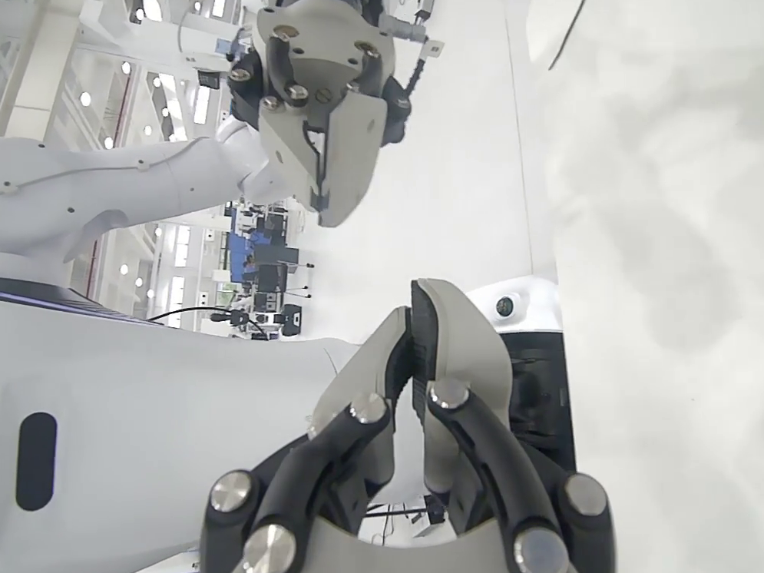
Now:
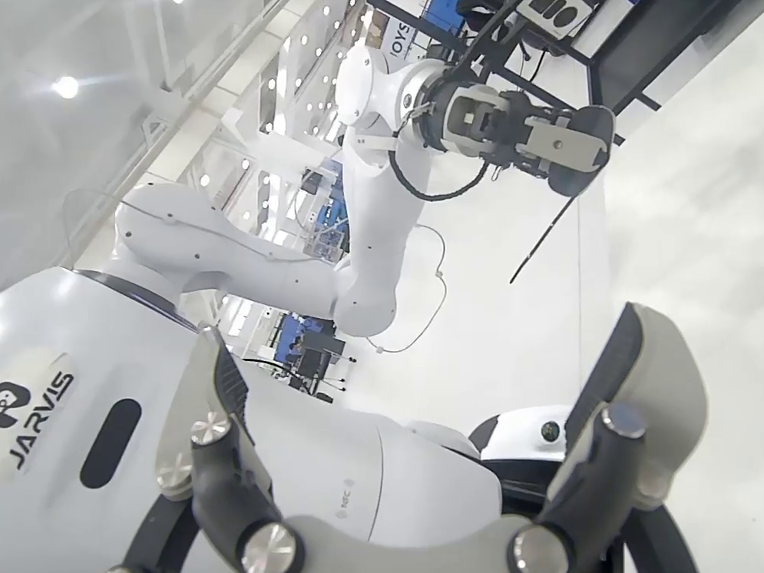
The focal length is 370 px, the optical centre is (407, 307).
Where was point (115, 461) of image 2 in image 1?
[49, 478]
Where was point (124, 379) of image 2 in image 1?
[20, 396]
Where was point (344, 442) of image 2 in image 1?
[294, 380]
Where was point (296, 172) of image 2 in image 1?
[189, 65]
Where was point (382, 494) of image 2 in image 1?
hidden
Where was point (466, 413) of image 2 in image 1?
hidden
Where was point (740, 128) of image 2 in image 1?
out of view
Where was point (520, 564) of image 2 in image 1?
on the gripper
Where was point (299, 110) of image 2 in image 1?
out of view
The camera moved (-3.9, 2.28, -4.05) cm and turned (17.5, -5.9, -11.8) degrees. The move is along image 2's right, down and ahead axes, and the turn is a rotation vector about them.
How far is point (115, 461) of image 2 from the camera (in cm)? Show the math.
Same point in image 1: (49, 478)
Lens distortion: too large to triangulate
Depth ~ 28.0 cm
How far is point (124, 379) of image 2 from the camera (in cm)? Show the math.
Same point in image 1: (20, 396)
Lens distortion: too large to triangulate
Depth ~ 30.0 cm
